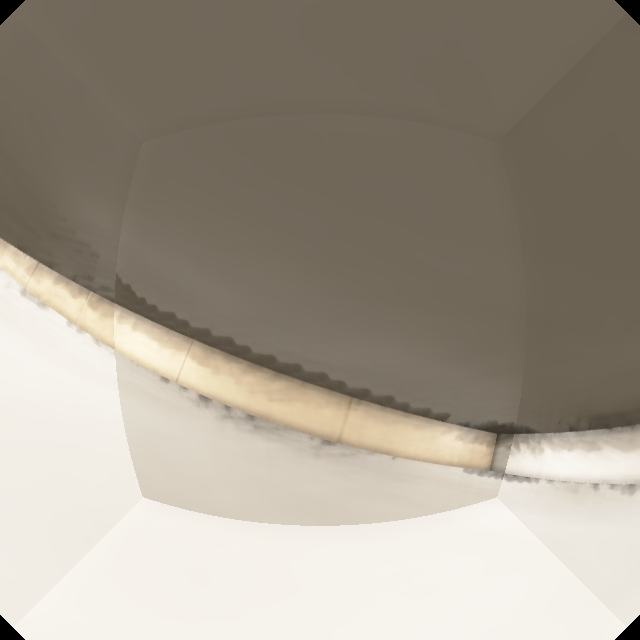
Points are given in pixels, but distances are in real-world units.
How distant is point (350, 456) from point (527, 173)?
0.576 metres

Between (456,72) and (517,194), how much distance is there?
6.2 centimetres

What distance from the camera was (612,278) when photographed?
3.44 inches

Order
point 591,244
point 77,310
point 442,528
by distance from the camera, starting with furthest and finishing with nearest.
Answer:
point 77,310 > point 442,528 > point 591,244

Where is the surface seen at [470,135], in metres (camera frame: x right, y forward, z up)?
(0.060, 0.073, 0.073)

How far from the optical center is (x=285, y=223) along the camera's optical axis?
166 mm

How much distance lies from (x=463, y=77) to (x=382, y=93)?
0.032m

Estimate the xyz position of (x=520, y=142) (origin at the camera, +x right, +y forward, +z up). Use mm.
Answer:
(79, 65, 70)

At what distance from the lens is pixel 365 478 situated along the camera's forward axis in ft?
0.982

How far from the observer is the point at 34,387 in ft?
0.301

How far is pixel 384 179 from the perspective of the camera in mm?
111

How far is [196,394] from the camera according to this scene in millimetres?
727

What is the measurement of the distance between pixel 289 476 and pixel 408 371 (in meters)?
0.254

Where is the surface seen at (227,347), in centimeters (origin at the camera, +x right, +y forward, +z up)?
(-27.6, 74.6, -8.2)

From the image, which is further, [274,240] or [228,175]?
[274,240]

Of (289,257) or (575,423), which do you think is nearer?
(289,257)

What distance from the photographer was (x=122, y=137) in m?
0.111

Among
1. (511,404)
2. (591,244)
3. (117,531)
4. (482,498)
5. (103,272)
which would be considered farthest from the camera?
(103,272)

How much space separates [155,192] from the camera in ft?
0.536

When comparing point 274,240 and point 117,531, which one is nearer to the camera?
point 117,531

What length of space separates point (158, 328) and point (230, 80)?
978 millimetres

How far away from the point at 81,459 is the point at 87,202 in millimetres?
285

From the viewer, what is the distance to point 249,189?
143mm
